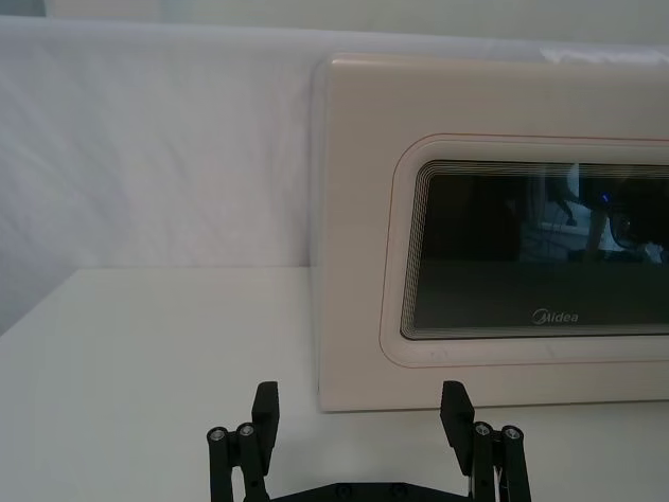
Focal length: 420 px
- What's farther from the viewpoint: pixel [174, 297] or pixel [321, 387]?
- Pixel [174, 297] is more distant.
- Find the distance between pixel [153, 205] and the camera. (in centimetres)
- I'd say 53.3 centimetres.
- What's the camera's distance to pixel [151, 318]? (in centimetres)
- Close to 44.9 centimetres.
